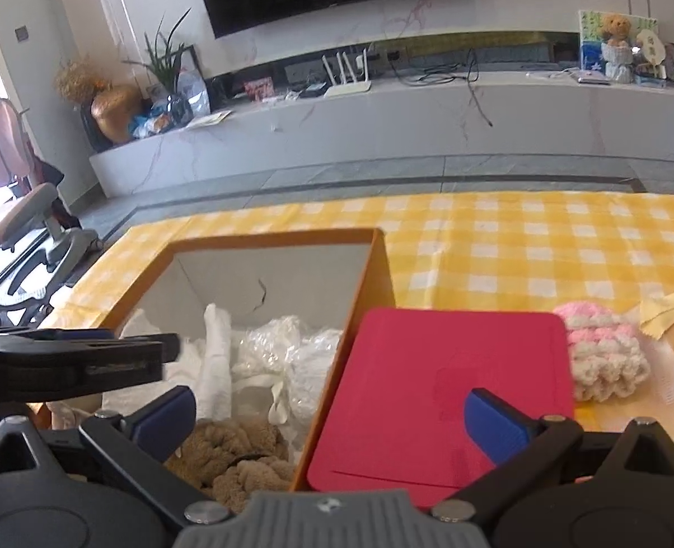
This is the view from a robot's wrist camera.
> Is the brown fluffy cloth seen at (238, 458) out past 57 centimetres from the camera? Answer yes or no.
no
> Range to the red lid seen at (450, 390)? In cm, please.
18.7 centimetres, roughly.
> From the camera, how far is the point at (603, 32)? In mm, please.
Estimated at 1246 millimetres.
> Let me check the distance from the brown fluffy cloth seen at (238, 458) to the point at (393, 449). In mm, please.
Roughly 130 millimetres in a straight line.
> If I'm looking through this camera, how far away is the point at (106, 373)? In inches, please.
Its depth is about 6.3 inches.
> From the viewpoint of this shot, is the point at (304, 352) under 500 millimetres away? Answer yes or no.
yes
